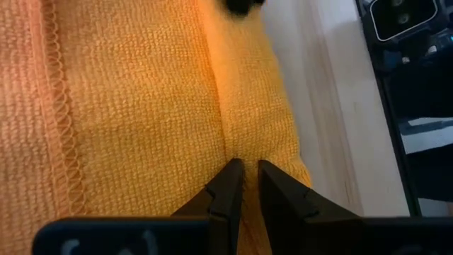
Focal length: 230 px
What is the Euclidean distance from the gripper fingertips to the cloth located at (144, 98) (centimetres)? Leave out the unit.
5.8

